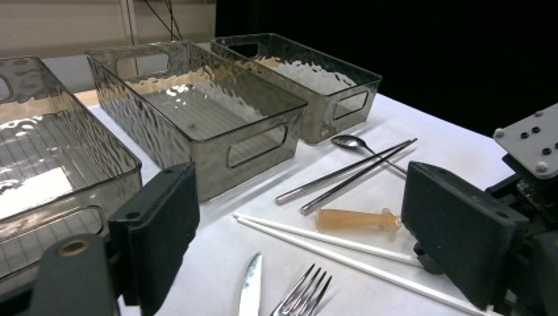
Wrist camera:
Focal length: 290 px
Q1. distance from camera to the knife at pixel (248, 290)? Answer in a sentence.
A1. The depth is 218 mm.

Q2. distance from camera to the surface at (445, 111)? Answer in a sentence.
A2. The depth is 822 mm.

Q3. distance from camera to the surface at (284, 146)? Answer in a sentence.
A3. The depth is 341 mm.

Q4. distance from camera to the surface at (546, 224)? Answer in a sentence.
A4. The depth is 198 mm.

